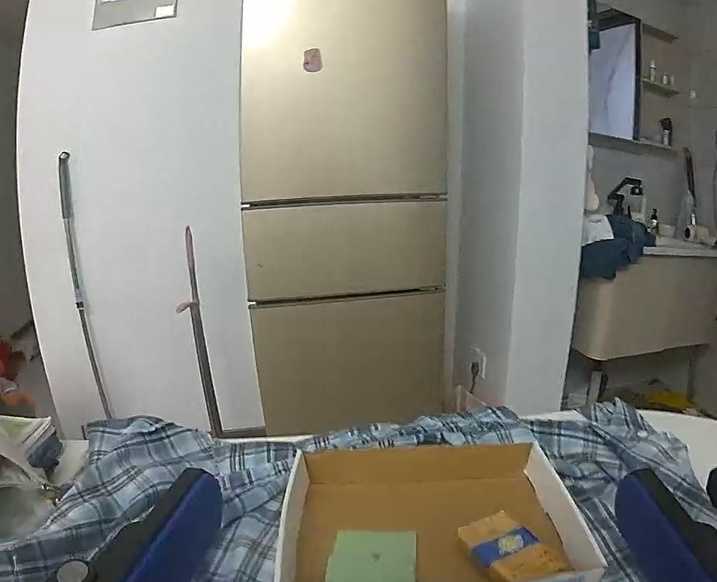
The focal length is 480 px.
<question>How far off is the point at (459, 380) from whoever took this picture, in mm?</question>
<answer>1857 mm, roughly.</answer>
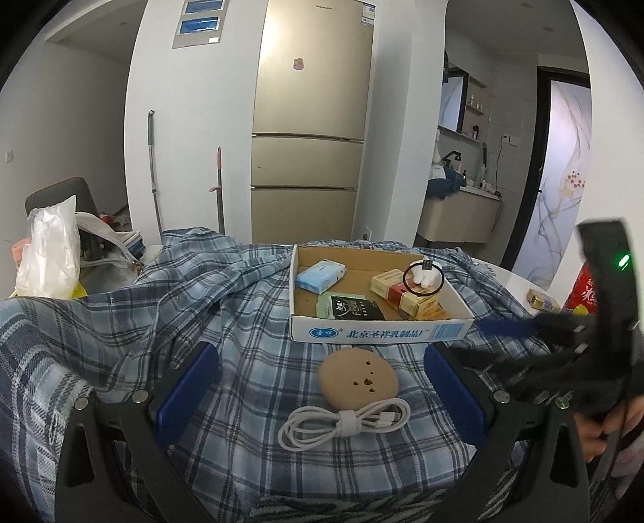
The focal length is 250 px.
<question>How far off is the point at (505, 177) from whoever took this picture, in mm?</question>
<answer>1582 mm, roughly.</answer>
